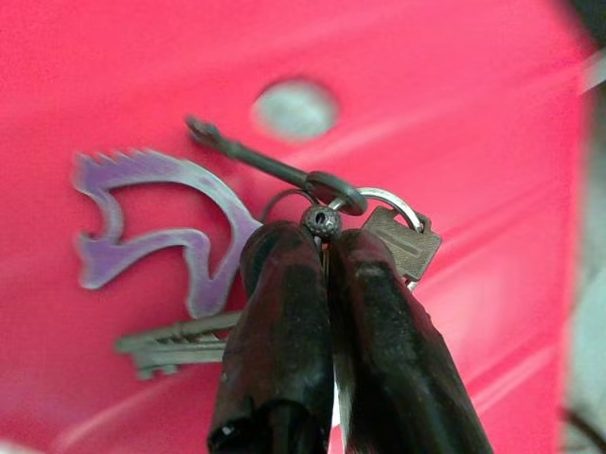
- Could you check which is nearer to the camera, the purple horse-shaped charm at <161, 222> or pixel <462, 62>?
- That's the purple horse-shaped charm at <161, 222>.
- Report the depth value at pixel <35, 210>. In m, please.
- 0.104 m from the camera.
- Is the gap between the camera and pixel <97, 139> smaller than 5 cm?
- no
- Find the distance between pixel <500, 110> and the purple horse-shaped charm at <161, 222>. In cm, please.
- My estimate is 13.8 cm.
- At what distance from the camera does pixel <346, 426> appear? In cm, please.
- That's 6.2 cm.
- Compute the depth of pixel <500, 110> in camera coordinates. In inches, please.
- 6.2 in or so.
